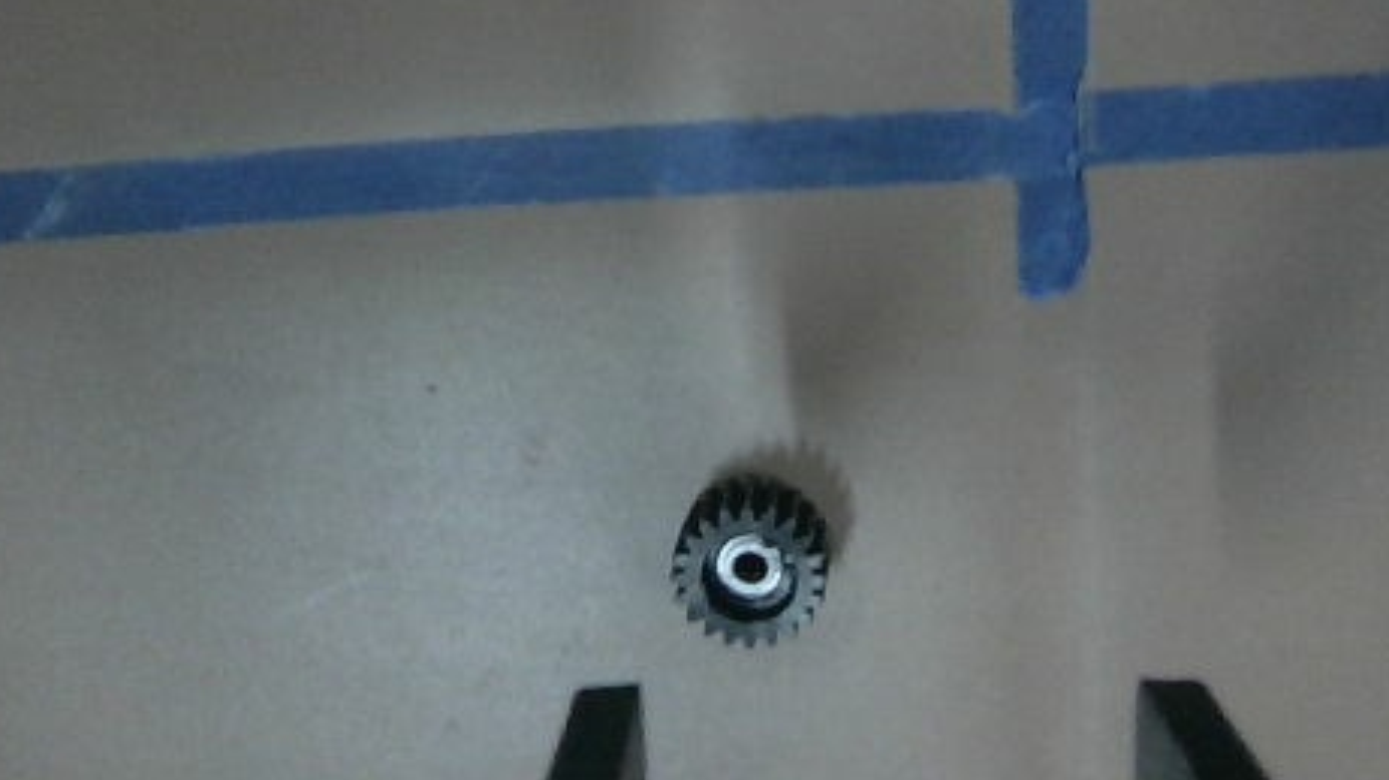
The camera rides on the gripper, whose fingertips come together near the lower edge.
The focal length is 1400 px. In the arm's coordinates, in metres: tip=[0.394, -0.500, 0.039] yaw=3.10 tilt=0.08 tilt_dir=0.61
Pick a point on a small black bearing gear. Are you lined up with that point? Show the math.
Small black bearing gear: pixel (754, 540)
Spot straight below the gripper: (883, 602)
Offset right in the image ≈ -0.018 m
Offset up in the image ≈ 0.012 m
Image right, in the arm's axes = (cos(yaw), sin(yaw)) = (cos(3.10), sin(3.10)) = (-0.999, 0.042)
Image up, in the arm's axes = (-sin(yaw), cos(yaw)) = (-0.042, -0.999)
Move = offset right · image right + offset up · image up = -0.018 · (-0.999, 0.042) + 0.012 · (-0.042, -0.999) = (0.017, -0.013) m
Target = tip + move = (0.394, -0.500) + (0.017, -0.013) = (0.411, -0.513) m
Distance to move = √(0.017² + (-0.013)²) = 0.021 m
Lined up (within 0.02 m)? 0.021 ≥ 0.02, so no
